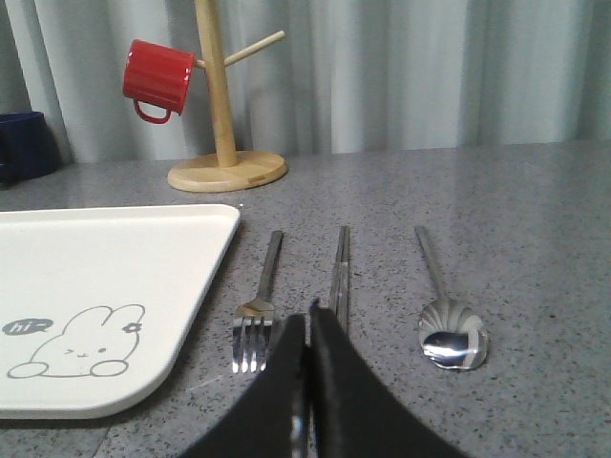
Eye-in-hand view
(1) Depth to the spot at (28, 189), please. Use a full sentence.
Solution: The spot at (28, 189) appears at a camera distance of 58.6 centimeters.
(2) Estimate depth: the spot at (467, 208). Use a full sentence.
Solution: From the viewpoint of this photo, the spot at (467, 208) is 44.9 centimeters away.
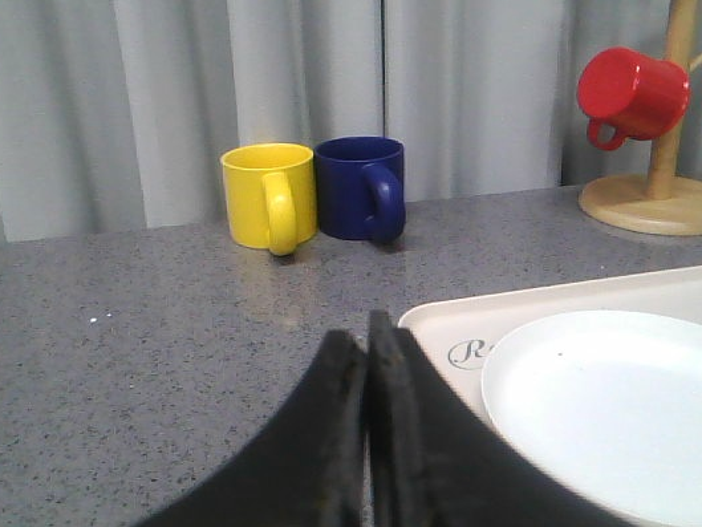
(3) Depth to the spot at (335, 497), please. Use a full sentence.
Solution: The spot at (335, 497) appears at a camera distance of 7.2 centimeters.
(4) Estimate depth: the spot at (138, 9). Use a full sentence.
Solution: From the viewpoint of this photo, the spot at (138, 9) is 59.1 centimeters away.
